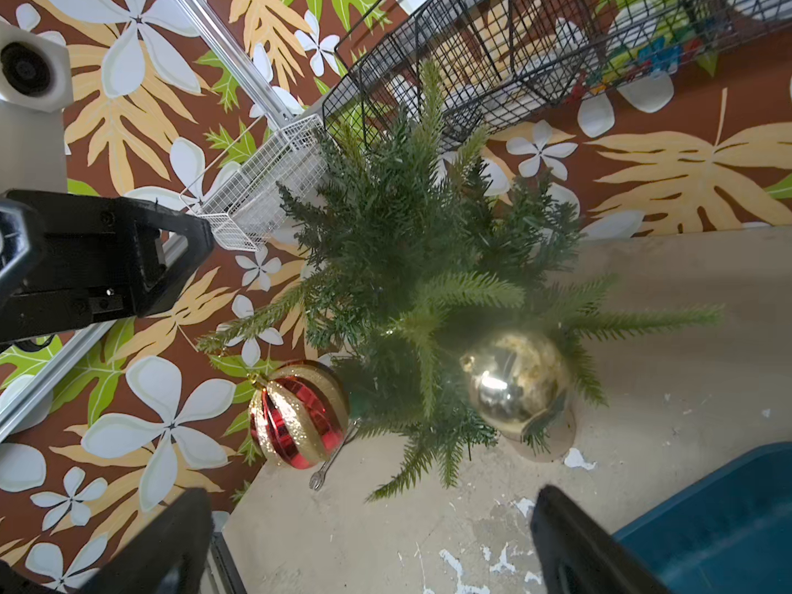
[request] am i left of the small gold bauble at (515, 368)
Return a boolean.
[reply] true
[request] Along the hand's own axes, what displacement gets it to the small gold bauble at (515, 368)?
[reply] right 10 centimetres, down 7 centimetres, forward 15 centimetres
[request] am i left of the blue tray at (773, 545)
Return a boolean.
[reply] true
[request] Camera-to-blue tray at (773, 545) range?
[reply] roughly 28 centimetres
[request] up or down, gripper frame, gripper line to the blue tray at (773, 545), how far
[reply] down 19 centimetres
